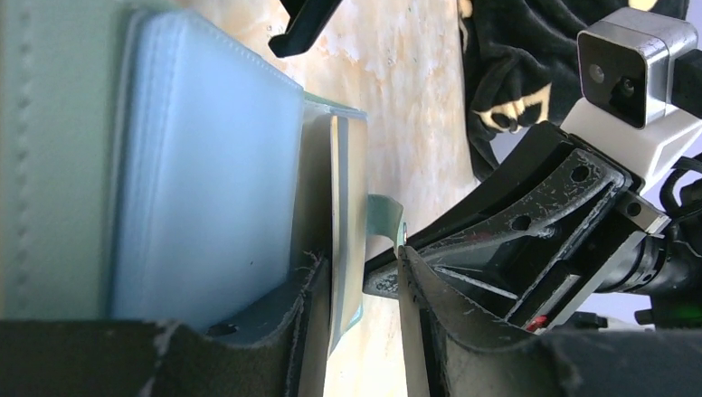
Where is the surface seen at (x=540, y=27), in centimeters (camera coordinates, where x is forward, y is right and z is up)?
(43.1, 21.3, 19.2)

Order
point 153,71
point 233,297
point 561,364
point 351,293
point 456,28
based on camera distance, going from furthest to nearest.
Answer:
point 456,28 → point 351,293 → point 233,297 → point 153,71 → point 561,364

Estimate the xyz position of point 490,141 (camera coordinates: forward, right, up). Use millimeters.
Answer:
(528, 191, 78)

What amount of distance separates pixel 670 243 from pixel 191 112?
0.253m

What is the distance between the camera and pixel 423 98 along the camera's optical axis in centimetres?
31.0

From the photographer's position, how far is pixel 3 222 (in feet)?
0.171

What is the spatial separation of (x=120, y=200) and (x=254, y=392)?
3.6cm

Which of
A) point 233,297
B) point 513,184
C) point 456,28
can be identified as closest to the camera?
point 233,297

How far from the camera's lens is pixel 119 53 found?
0.062 metres

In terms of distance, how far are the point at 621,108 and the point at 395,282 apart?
135mm

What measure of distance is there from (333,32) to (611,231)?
0.157 m

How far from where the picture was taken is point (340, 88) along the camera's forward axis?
17.9cm

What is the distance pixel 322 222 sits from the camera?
144mm

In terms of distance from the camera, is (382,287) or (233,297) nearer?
(233,297)

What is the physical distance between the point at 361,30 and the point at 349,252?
0.379 feet

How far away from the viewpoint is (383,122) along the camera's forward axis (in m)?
0.228

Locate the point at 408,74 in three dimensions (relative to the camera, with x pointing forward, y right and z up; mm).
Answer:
(271, 40, 86)

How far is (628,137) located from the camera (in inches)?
6.95

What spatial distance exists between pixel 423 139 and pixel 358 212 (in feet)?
0.545

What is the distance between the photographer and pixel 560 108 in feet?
1.569

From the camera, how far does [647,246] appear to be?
0.201 m

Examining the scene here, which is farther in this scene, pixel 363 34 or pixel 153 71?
pixel 363 34

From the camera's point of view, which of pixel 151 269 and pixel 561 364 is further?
pixel 151 269
